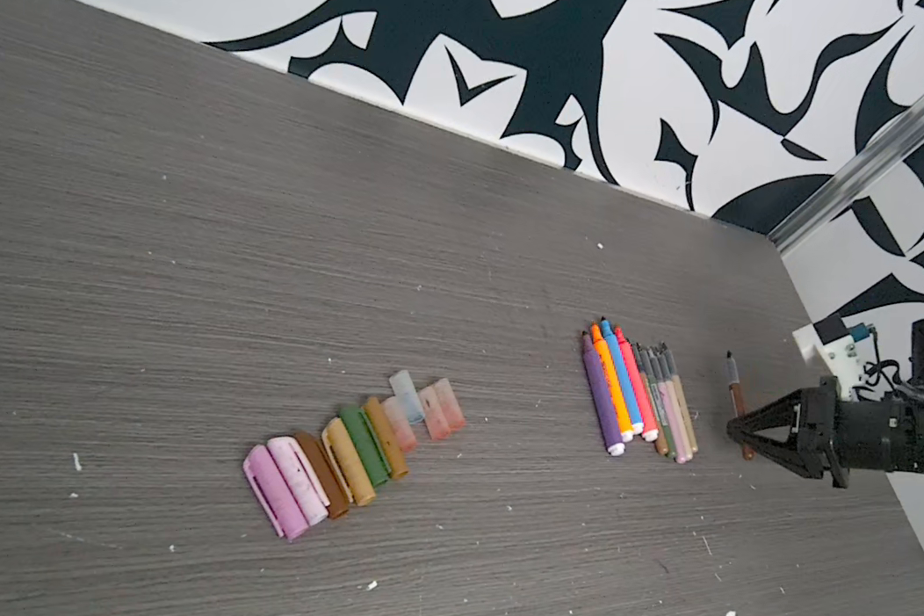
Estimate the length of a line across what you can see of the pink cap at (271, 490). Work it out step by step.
Real size ~ 5.8 cm
Endpoints: (250, 452), (297, 537)
Apparent size = sqrt((297 - 250)**2 + (537 - 452)**2) = 97 px
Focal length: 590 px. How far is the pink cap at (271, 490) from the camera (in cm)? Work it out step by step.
Depth = focal length * real size / apparent size = 590 * 5.8 / 97 = 35.3 cm
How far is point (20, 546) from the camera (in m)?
0.298
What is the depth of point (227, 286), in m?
0.424
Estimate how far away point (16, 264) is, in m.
0.360
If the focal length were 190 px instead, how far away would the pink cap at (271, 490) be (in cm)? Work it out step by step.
Depth = focal length * real size / apparent size = 190 * 5.8 / 97 = 11.4 cm
